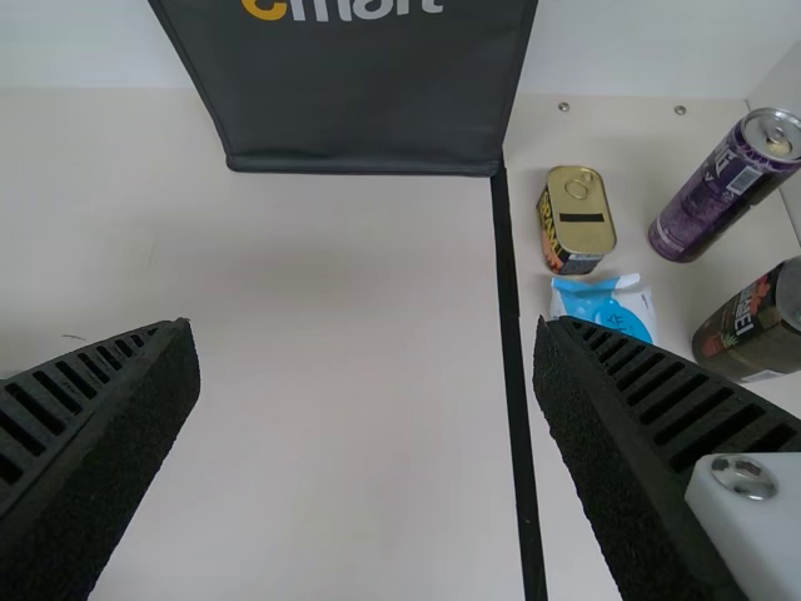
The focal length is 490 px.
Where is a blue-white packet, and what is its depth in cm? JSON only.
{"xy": [618, 303], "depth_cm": 42.1}
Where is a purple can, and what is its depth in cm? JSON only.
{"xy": [757, 155], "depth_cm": 37.2}
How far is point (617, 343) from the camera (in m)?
0.097
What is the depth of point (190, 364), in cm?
10.9
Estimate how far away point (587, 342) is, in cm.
10.0
